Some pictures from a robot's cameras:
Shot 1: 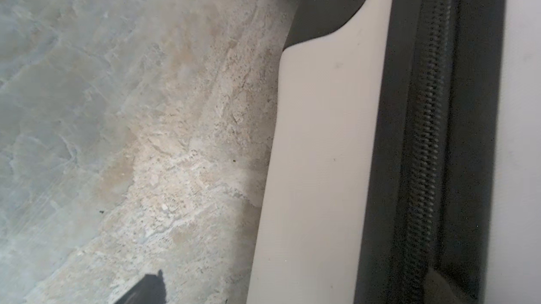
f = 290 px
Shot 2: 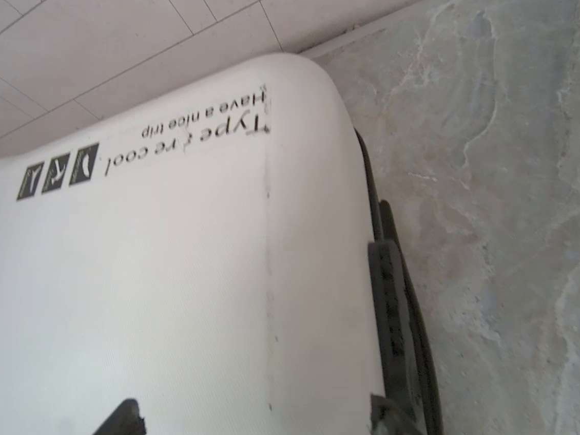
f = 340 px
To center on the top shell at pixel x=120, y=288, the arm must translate left.
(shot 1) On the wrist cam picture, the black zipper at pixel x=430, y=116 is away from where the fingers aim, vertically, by 5 cm up.
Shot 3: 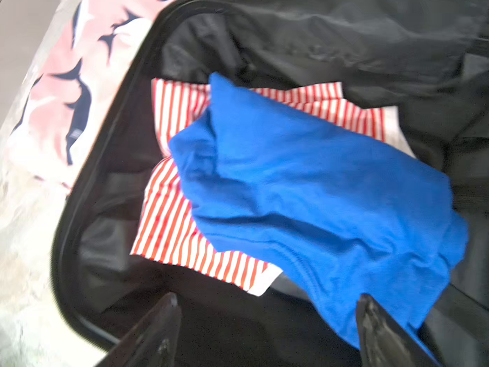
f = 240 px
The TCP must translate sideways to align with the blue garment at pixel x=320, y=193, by 6 cm right.
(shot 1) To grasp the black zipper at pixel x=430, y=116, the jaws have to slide right.
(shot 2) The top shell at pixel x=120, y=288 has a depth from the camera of 18 cm.
